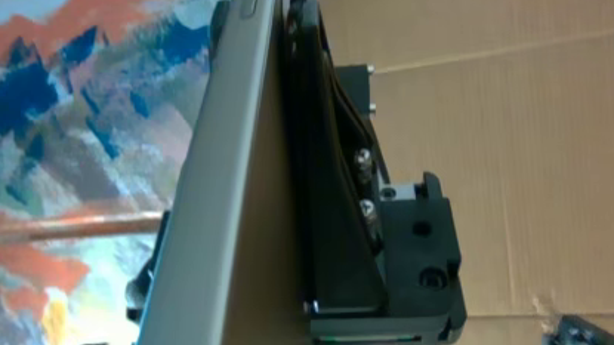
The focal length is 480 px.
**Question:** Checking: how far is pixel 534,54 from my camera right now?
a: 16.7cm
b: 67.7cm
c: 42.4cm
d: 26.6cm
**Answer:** b

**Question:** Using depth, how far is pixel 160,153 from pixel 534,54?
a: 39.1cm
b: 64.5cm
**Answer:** b

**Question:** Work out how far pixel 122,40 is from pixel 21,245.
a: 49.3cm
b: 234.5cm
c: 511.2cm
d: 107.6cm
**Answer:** a

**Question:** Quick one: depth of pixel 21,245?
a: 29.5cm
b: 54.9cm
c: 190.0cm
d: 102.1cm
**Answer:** d

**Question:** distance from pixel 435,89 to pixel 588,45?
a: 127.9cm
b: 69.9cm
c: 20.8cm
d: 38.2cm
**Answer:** c

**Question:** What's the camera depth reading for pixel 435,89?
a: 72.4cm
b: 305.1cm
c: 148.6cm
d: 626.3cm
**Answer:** a

